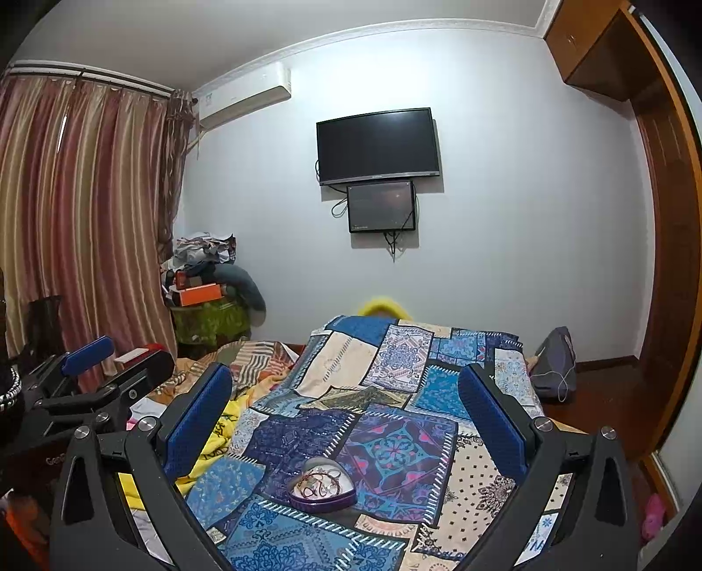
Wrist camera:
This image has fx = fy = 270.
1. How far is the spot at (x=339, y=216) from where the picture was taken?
approx. 167.0cm
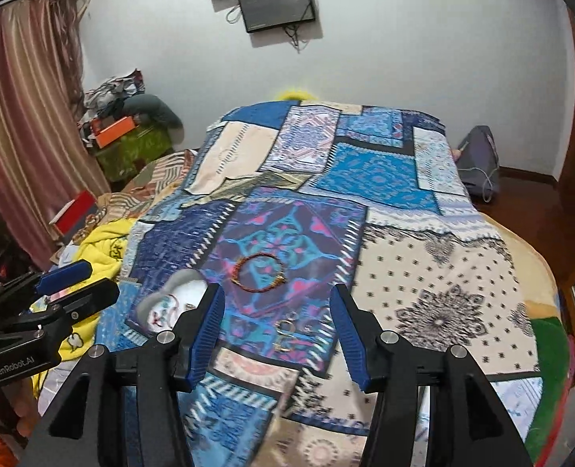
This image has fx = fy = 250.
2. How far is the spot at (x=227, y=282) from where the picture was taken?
approx. 29.8cm
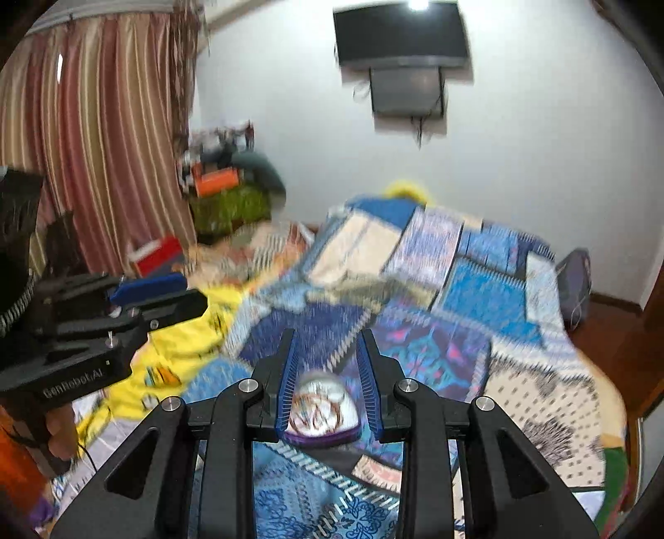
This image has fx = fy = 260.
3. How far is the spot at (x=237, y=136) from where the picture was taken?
approx. 150.2cm
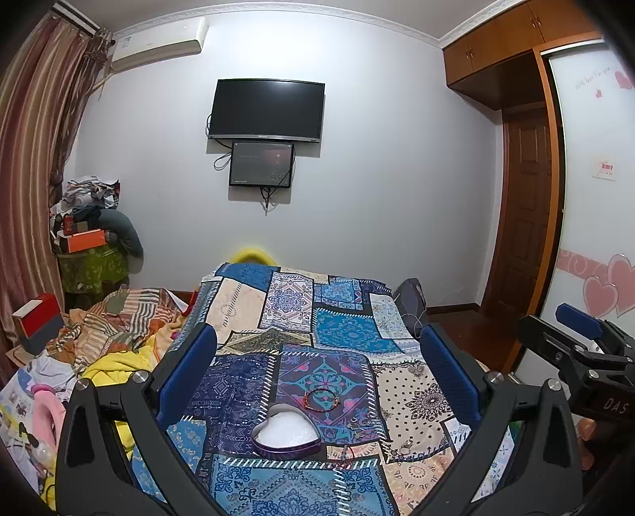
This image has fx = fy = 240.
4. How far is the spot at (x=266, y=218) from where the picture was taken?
approx. 158.2cm
